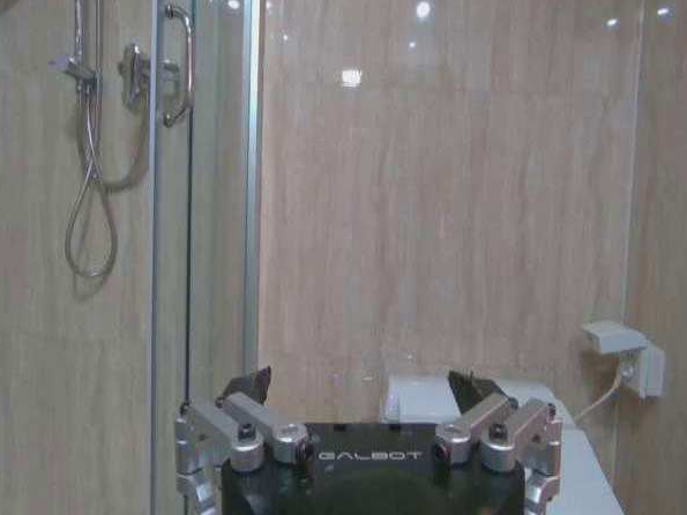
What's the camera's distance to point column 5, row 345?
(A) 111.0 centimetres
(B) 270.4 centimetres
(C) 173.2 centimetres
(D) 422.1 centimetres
A
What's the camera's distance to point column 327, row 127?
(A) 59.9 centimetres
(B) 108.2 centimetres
B
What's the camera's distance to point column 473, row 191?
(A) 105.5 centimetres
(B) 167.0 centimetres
A
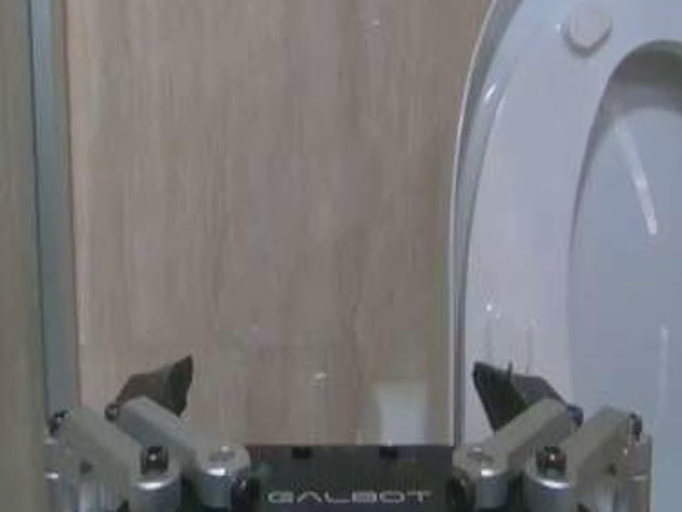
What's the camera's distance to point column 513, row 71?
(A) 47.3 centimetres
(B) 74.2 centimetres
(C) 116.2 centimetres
A
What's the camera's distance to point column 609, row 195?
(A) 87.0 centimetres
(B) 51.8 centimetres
B
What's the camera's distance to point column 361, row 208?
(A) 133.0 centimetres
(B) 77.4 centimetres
B
